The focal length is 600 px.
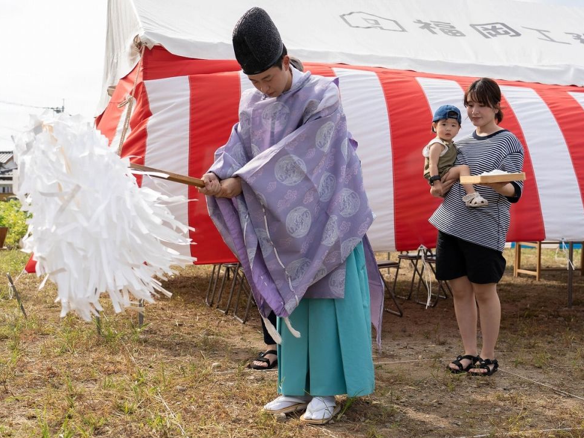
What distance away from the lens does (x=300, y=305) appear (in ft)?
7.24

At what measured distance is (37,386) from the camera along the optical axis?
255 centimetres

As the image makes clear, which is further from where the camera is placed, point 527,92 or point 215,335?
point 527,92

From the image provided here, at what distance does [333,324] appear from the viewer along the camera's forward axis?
215 cm

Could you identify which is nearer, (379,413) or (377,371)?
(379,413)

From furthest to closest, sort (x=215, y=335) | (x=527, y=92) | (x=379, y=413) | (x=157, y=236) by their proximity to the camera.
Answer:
(x=527, y=92) → (x=215, y=335) → (x=379, y=413) → (x=157, y=236)

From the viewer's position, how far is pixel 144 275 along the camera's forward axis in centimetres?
177

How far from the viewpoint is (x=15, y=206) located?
10366 millimetres

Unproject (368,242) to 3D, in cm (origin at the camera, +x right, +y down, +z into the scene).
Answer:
(30, 9, 240)

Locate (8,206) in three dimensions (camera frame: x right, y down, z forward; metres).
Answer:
(-5.09, -0.23, 10.91)

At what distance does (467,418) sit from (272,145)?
4.11ft

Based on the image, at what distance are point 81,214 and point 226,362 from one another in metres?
1.56

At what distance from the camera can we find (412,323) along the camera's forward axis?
4.14 metres

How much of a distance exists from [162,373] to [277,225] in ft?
3.29

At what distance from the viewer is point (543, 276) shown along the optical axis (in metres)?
6.63

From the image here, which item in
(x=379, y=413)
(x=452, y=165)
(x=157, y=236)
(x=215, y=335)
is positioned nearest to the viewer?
(x=157, y=236)

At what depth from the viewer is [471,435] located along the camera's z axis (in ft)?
6.85

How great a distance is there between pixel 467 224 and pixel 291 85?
1089 mm

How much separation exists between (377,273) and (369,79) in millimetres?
2046

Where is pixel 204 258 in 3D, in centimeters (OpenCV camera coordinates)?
(-50, 22, 343)

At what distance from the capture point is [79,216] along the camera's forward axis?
161 cm

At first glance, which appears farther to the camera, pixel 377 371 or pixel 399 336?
pixel 399 336

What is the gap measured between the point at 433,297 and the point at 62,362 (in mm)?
3082
